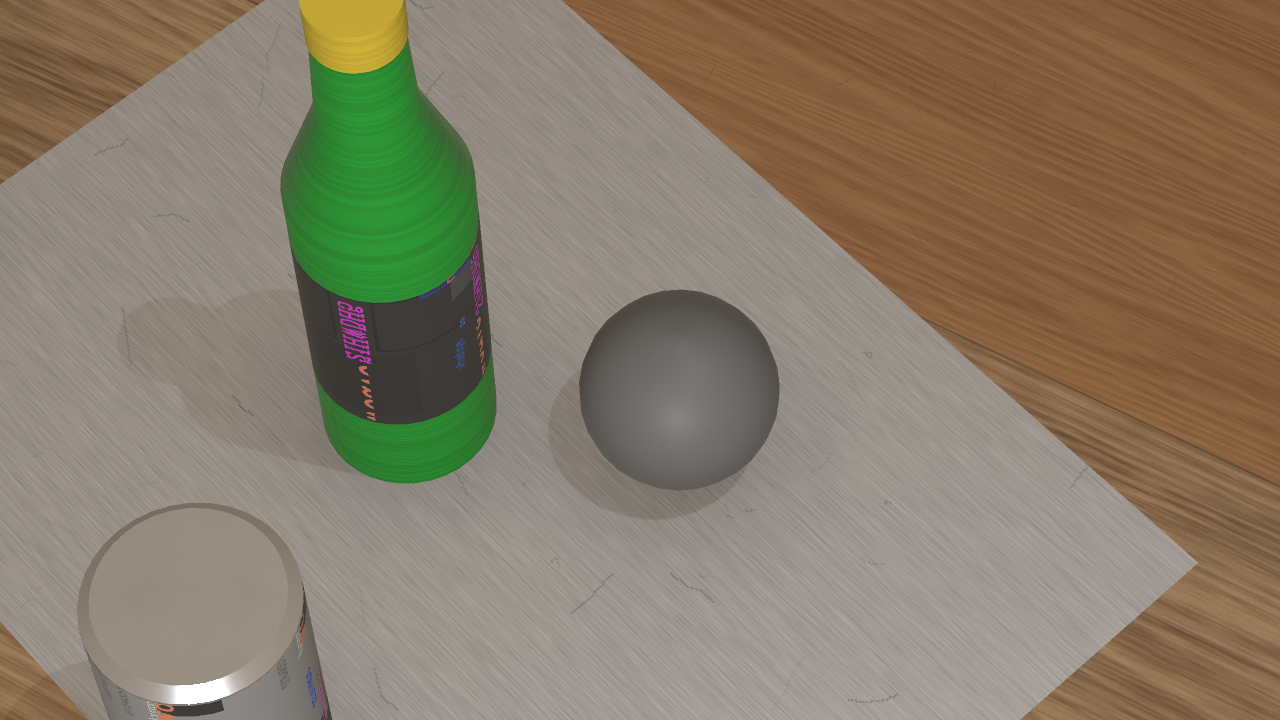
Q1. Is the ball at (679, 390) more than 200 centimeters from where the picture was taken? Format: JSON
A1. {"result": false}

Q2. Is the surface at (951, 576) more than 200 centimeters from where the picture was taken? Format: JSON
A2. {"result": false}

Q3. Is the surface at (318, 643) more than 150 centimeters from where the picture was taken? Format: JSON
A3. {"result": false}

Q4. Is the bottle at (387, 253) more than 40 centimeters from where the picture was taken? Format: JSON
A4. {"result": true}

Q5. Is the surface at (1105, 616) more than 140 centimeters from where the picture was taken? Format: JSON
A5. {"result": false}

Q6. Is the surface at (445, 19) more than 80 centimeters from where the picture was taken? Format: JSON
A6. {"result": true}

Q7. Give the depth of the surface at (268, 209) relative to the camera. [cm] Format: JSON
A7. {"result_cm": 117.3}

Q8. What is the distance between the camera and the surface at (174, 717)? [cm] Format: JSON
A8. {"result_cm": 95.0}

